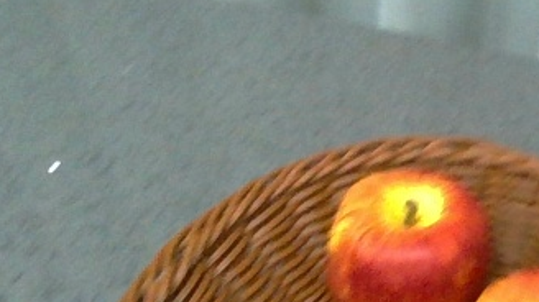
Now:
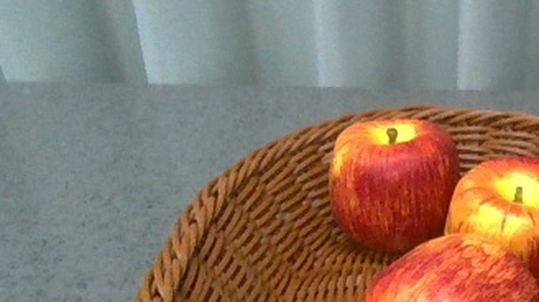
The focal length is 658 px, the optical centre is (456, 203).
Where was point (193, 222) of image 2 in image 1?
[142, 299]
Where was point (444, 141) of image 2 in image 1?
[472, 237]
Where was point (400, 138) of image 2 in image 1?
[419, 219]
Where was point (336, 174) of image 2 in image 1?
[331, 249]
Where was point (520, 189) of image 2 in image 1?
out of view
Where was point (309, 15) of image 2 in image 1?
out of view
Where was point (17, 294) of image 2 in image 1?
out of view
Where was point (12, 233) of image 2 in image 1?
out of view
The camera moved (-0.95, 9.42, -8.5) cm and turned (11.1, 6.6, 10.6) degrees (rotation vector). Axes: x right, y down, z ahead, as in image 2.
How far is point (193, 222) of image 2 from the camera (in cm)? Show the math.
Match in image 1: (142, 299)
Lens distortion: small
Corrected for the turn = (142, 299) rotated by (-11.1, -6.6, -10.6) degrees = (60, 518)
Shift in y = 518 − 222 = 296 px
Pixels from centre = 518 − 203 = 315 px
Depth = (focal length × move down − pixels from centre × move ahead) ÷ shift = (658 × 9.42 − 315 × (-8.5)) ÷ 296 = (6198.36 − (-2677.5)) ÷ 296 = 8875.86 ÷ 296 = 30.0 cm
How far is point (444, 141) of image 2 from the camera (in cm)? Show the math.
Match in image 1: (472, 237)
Lens distortion: small
Corrected for the turn = (472, 237) rotated by (-11.1, -6.6, -10.6) degrees = (414, 371)
Shift in y = 371 − 141 = 230 px
Pixels from centre = 371 − 203 = 168 px
Depth = (focal length × move down − pixels from centre × move ahead) ÷ shift = (658 × 9.42 − 168 × (-8.5)) ÷ 230 = (6198.36 − (-1428)) ÷ 230 = 7626.36 ÷ 230 = 33.2 cm
